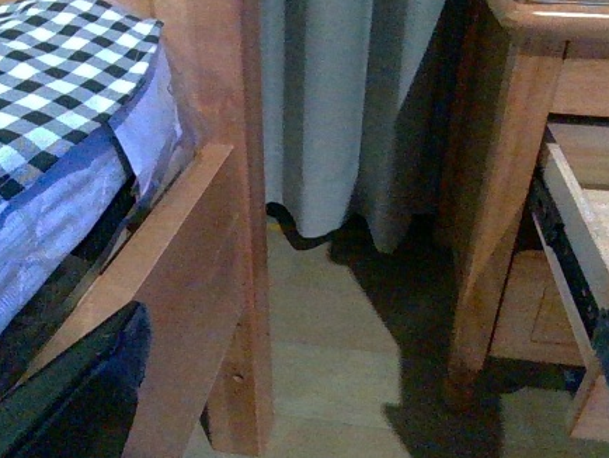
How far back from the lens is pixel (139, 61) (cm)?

32.9

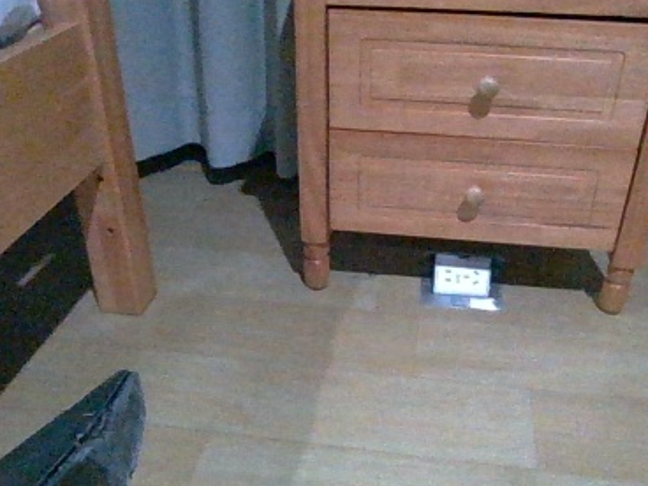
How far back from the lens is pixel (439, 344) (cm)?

91.2

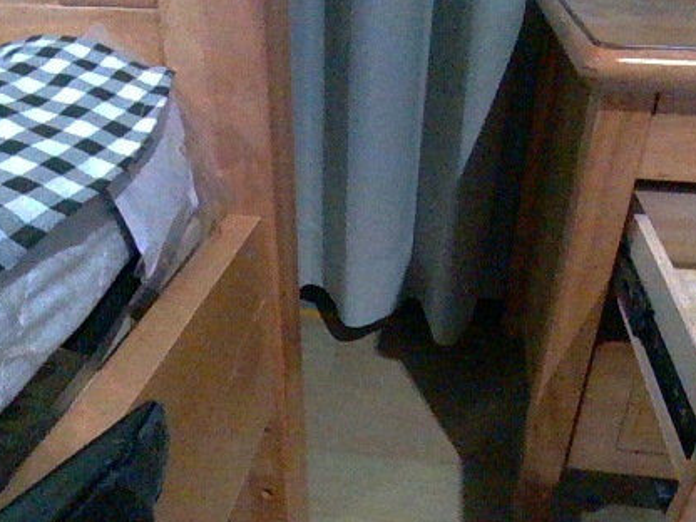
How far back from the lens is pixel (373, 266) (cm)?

90.3

